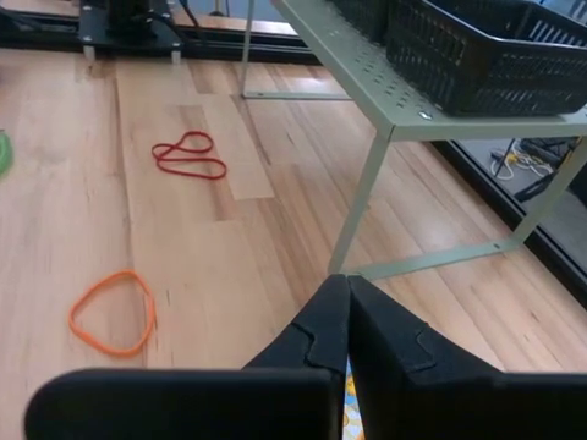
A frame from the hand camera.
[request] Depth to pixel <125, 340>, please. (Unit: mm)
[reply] 266
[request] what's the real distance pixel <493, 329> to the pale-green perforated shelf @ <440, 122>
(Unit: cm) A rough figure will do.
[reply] 19
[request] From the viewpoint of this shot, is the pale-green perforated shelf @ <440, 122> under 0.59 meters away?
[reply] Yes
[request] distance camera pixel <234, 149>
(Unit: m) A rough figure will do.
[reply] 0.44
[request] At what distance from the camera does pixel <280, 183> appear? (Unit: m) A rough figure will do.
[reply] 0.42
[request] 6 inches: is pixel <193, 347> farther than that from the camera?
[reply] Yes
